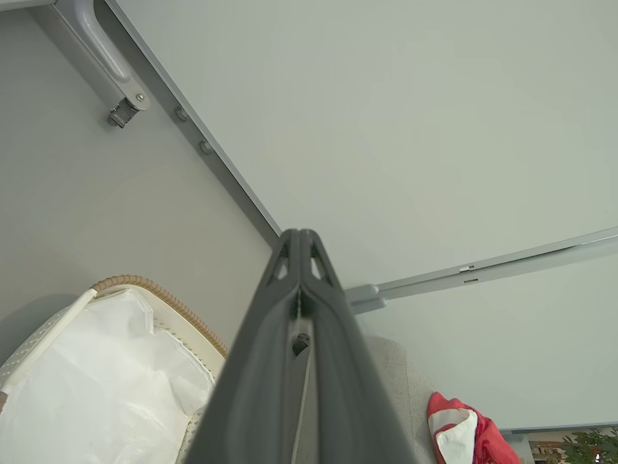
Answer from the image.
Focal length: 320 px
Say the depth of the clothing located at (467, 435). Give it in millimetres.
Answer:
558
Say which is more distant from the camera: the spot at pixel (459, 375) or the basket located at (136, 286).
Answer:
spot at pixel (459, 375)
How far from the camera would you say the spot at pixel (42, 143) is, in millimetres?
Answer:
494
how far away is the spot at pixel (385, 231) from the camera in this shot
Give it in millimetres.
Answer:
864
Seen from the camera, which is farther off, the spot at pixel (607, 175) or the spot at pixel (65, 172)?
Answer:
spot at pixel (607, 175)
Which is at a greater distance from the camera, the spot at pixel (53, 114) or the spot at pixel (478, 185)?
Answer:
spot at pixel (478, 185)
